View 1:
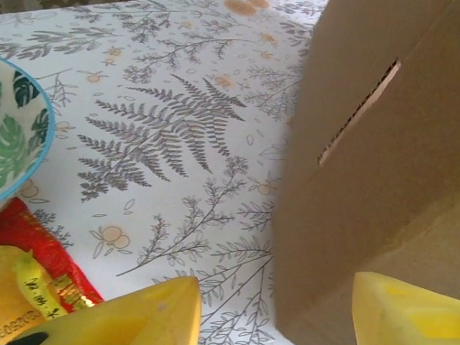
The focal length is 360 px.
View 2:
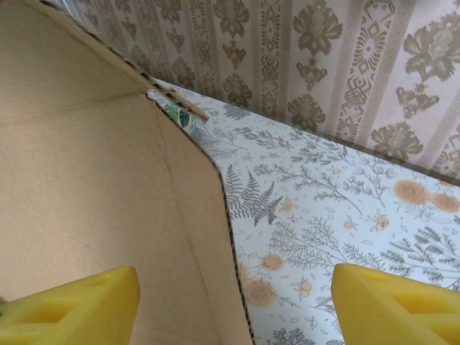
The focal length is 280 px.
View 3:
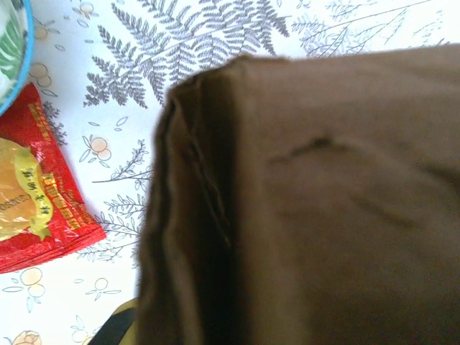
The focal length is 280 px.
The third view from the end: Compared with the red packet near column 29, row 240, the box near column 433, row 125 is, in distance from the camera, closer.
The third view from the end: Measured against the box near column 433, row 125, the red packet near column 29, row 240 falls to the left in the image.
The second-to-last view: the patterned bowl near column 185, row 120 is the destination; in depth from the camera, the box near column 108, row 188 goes farther
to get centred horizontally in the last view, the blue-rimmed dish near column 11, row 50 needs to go right.
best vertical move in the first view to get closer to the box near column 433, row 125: up
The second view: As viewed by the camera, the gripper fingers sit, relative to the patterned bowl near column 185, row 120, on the right.
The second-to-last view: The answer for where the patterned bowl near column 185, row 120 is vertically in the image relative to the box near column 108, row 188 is up.
